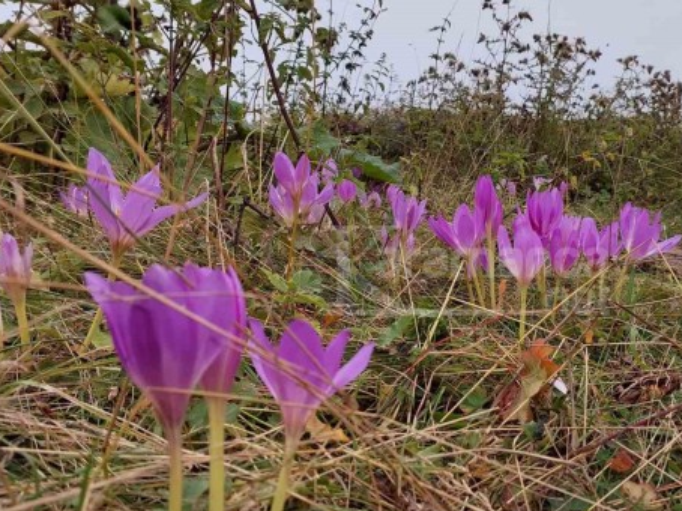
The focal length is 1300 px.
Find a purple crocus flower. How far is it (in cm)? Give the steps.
Position in the image: (170, 331)
Edges: (168, 436), (172, 271)
Size in the image = sqrt((172 - 168)**2 + (436 - 271)**2) = 165 px
Physical size ~ 6.2 cm
Depth = focal length * physical size / size in the image = 1300 * 6.2 / 165 = 48.8 cm
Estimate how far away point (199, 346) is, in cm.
49.1
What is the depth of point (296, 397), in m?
0.530
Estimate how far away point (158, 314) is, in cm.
48.4
